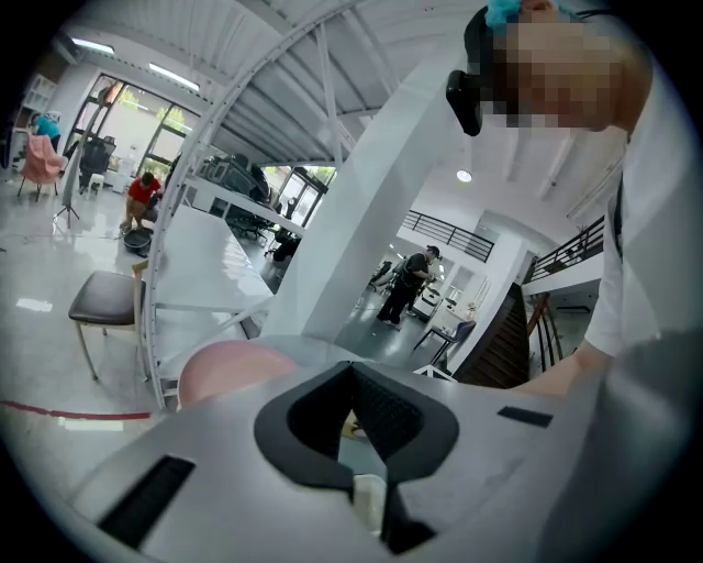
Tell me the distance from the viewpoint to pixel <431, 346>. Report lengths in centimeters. That's 268.1cm.
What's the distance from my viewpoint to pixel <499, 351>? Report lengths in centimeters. Roughly 207.7cm from the viewpoint.
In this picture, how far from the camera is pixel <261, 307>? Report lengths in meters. Depth: 0.713m.
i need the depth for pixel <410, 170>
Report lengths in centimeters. That's 51.6cm.
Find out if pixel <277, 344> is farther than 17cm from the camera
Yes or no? Yes.
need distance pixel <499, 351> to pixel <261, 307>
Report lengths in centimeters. Straight line: 333.3cm.
